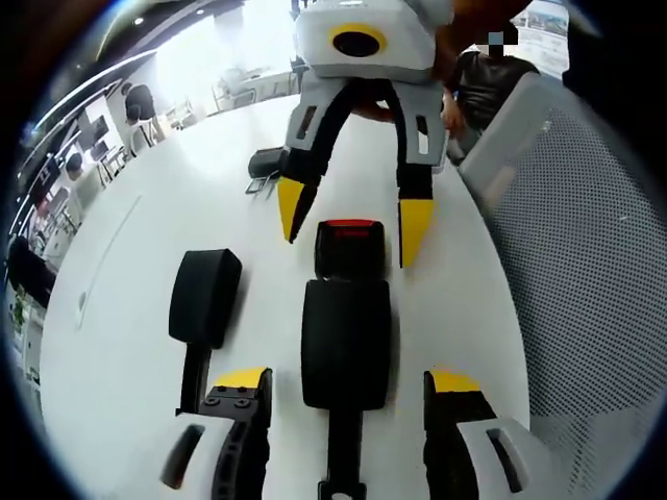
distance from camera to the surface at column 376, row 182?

about 0.223 m

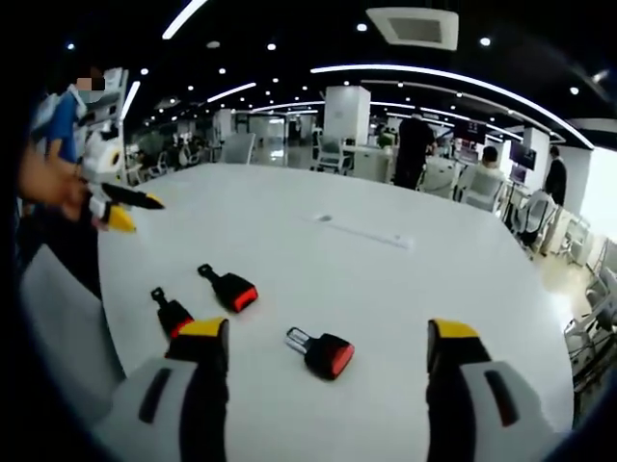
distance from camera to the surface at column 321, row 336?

about 0.236 m

